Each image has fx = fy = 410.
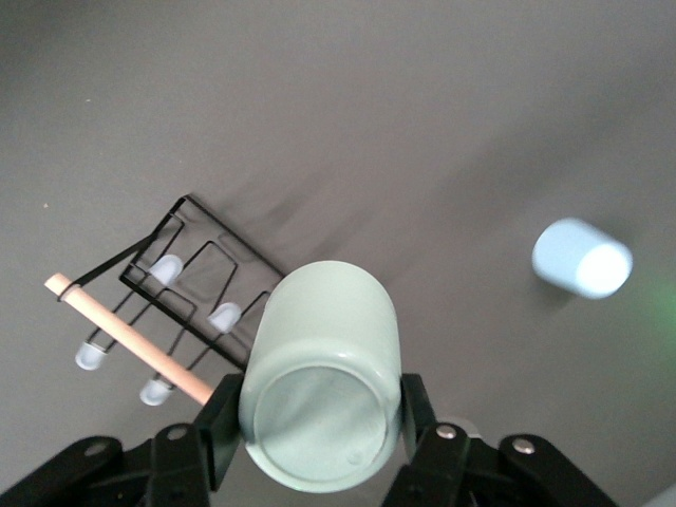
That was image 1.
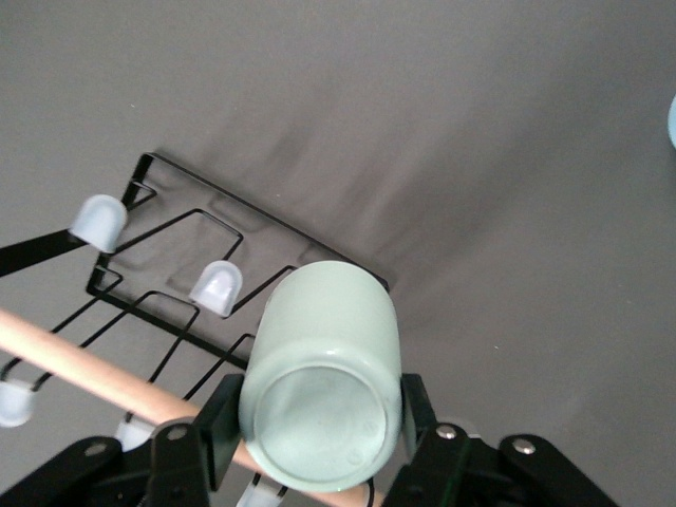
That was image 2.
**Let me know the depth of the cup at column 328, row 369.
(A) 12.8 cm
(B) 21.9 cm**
A

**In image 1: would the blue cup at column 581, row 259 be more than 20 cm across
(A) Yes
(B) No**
B

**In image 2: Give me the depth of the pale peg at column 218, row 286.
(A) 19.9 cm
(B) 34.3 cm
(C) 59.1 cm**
A

